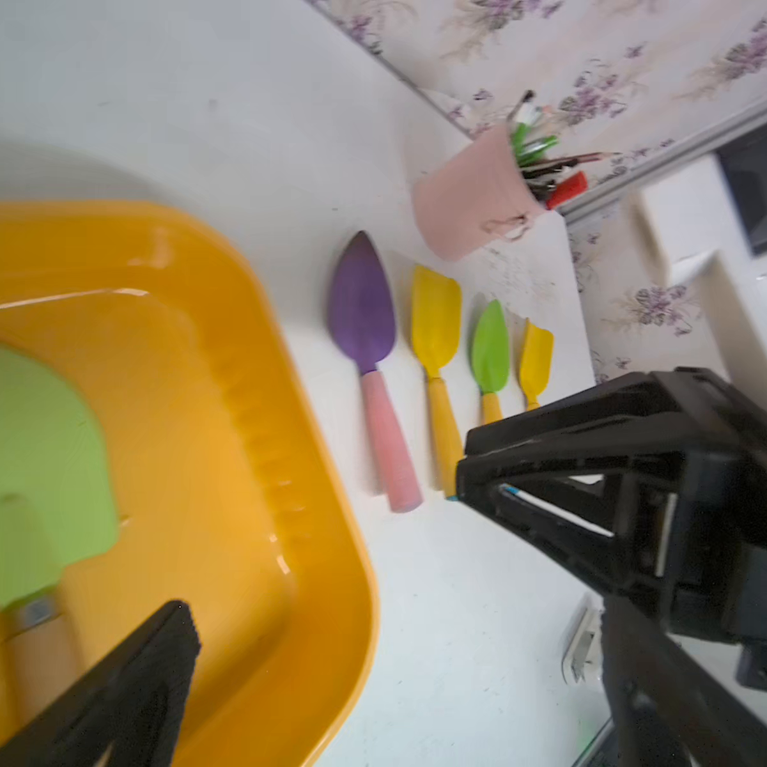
Q1. How far does the purple shovel at <360, 299> lie from the point of view of this shot in mm?
A1. 358 mm.

Q2. I'd like to know the width of the pink pen cup at <475, 203>. [mm]
A2. 115 mm.

Q3. How far off is the pink handle at <390, 449> from whoever took this picture in mm?
A3. 325 mm.

